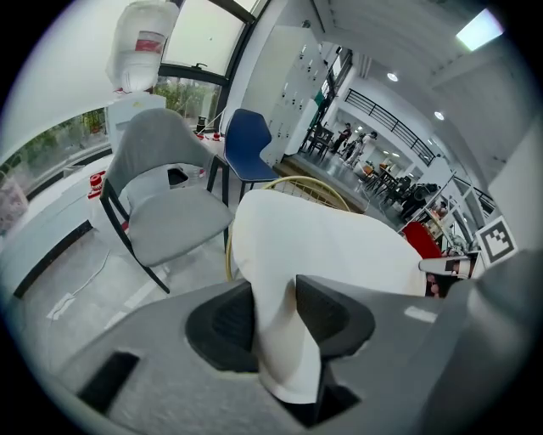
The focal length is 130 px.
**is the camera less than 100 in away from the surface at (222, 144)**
Yes.

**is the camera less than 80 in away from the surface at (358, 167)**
No.

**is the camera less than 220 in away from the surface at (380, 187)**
Yes.

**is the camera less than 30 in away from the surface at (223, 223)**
Yes.

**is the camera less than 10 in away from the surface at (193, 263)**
No.

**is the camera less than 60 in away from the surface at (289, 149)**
No.

